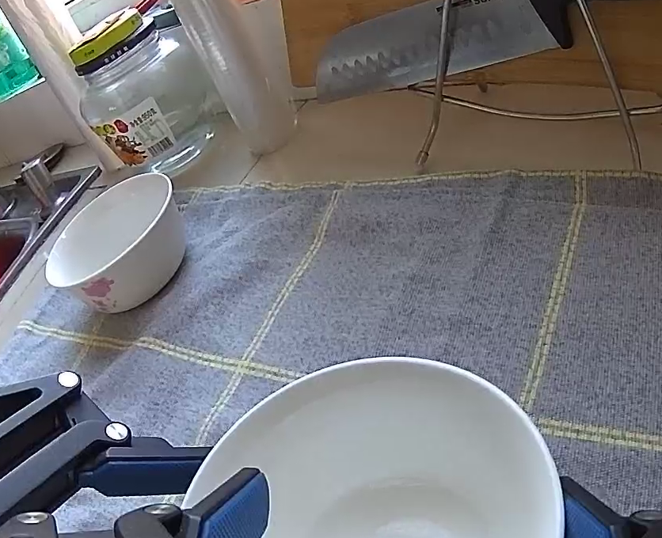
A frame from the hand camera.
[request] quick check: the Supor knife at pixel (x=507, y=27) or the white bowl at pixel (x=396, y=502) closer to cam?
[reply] the white bowl
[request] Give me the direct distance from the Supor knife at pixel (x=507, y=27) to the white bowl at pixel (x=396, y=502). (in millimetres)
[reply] 261mm
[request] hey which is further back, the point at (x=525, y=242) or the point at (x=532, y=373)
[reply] the point at (x=525, y=242)
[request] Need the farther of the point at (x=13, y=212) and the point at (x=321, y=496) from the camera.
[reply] the point at (x=13, y=212)
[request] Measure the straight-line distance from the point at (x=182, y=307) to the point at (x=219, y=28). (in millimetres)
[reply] 212mm
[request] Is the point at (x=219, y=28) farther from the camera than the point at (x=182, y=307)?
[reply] yes
